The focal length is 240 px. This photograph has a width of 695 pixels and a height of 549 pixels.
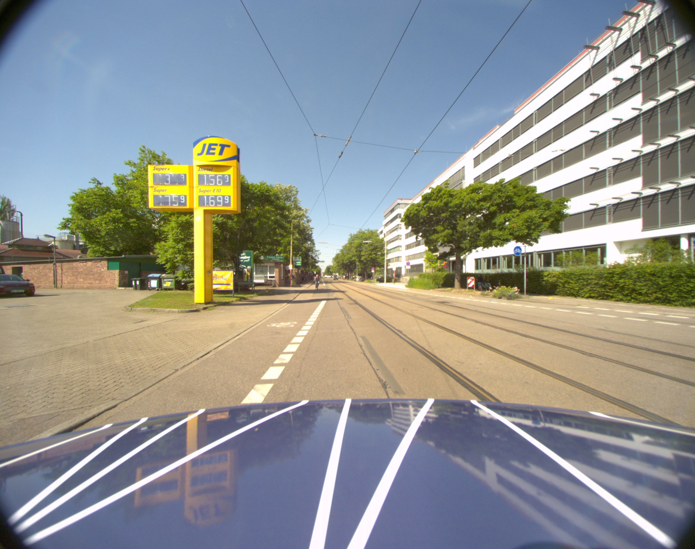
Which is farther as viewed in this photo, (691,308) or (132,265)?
(132,265)

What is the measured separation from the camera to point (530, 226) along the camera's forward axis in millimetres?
14173

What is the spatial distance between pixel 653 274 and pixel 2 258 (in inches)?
2396

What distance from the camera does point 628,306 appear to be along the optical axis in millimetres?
11592

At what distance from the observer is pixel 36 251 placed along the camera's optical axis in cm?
3420

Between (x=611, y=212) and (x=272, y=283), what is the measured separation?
111 ft

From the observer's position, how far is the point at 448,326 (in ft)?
25.6

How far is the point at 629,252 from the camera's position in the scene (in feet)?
53.0

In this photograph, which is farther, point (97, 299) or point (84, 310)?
point (97, 299)

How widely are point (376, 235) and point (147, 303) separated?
175 feet

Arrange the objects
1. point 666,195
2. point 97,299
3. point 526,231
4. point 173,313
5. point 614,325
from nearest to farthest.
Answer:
1. point 614,325
2. point 173,313
3. point 526,231
4. point 97,299
5. point 666,195

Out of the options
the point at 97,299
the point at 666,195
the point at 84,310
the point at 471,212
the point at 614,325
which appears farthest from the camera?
the point at 471,212

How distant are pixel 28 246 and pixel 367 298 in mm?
49133

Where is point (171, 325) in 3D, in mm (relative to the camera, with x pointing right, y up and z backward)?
(-6011, -1622, -8265)

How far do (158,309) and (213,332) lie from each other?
501cm

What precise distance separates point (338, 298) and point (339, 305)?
4080 mm

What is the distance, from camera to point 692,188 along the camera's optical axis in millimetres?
15474

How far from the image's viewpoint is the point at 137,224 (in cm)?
3027

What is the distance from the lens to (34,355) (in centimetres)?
526

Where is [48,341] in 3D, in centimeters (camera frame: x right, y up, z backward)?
(-788, -167, -640)

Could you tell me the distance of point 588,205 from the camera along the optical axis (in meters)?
21.5

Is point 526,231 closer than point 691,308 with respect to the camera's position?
No

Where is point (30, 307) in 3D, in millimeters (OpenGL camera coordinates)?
(-15422, -1442, -11826)
